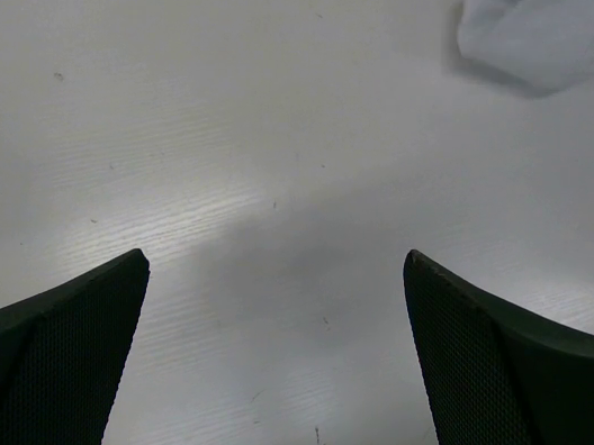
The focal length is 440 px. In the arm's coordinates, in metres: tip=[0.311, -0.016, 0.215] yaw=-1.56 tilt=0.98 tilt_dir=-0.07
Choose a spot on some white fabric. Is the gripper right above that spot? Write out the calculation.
White fabric: at (519, 24)
Where the gripper would land: (253, 252)
Gap right in the image ≈ 0.202 m
Gap up in the image ≈ 0.178 m
Image right, in the arm's axes = (cos(yaw), sin(yaw)) = (cos(-1.56), sin(-1.56)) = (0.011, -1.000)
Image up, in the arm's axes = (-sin(yaw), cos(yaw)) = (1.000, 0.011)
Move = gap right * image right + gap up * image up = 0.202 * (0.011, -1.000) + 0.178 * (1.000, 0.011) = (0.180, -0.200) m
New position = tip + move = (0.311, -0.016) + (0.180, -0.200) = (0.491, -0.216) m
Distance to move = sqrt(0.180^2 + (-0.200)^2) = 0.269 m
Lined up (within 0.02 m)? 0.269 >= 0.02, so no
